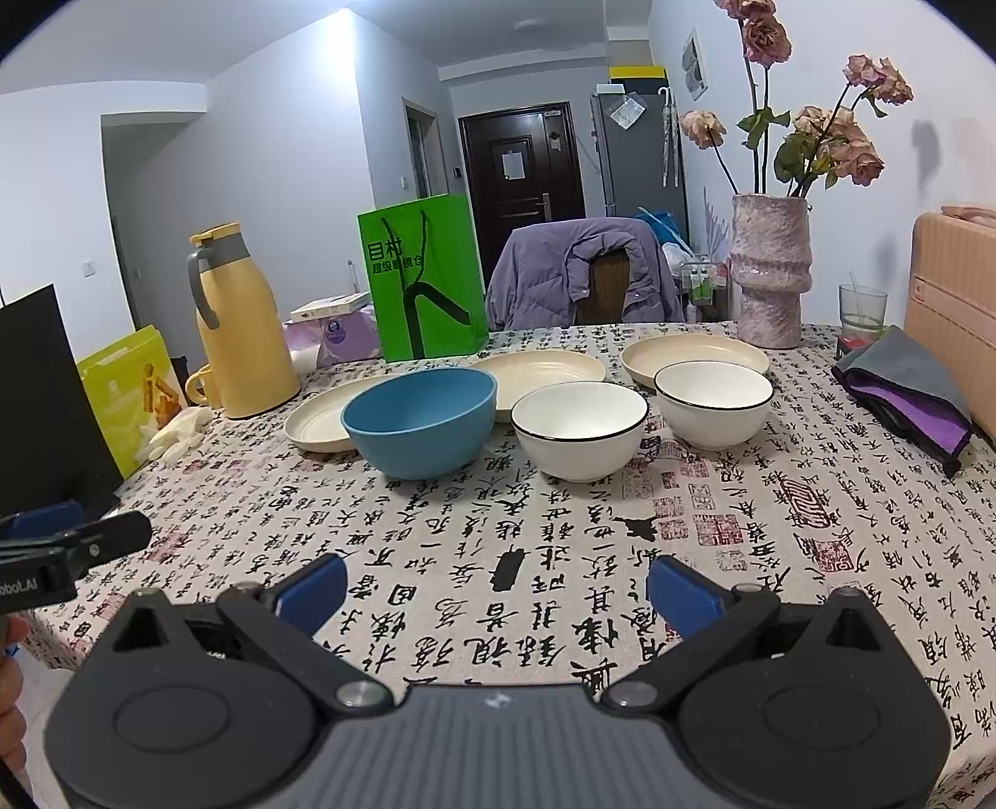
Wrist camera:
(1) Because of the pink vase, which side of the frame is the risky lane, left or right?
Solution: right
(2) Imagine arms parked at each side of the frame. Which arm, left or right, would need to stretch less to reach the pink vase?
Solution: right
